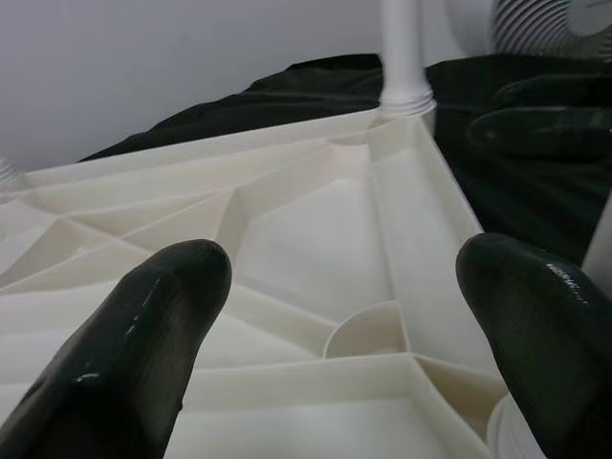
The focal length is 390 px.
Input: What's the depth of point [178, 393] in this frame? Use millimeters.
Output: That's 74 millimeters.
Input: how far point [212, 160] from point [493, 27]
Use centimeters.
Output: Straight line: 38.5 centimeters.
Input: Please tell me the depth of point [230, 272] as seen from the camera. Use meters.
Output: About 0.102 meters from the camera.
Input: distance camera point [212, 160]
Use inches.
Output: The depth is 13.3 inches.
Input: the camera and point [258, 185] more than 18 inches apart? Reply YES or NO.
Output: NO
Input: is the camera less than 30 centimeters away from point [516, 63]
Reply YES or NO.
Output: NO
